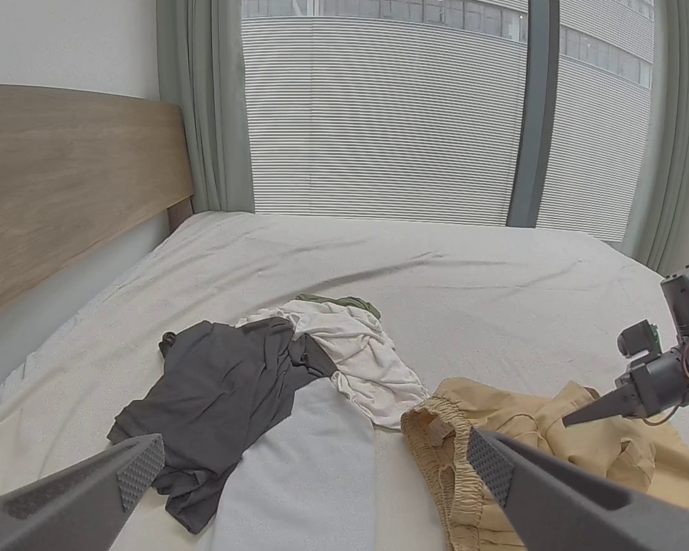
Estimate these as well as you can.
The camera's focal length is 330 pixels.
1. Can you tell me whether the surface at <150, 353> or the surface at <537, 259> is closer to the camera?
surface at <150, 353>
2. camera to the surface at <521, 346> distance pls
(Unit: centimetres) Number only.
59.9
3. Give the 3D distance separating the surface at <150, 353> and the surface at <310, 235>. (Unit: centimetres) Number only.
72.4
4. What's the range from the camera to the surface at <83, 295>? (Unit: centimetres) Number only.
66.5
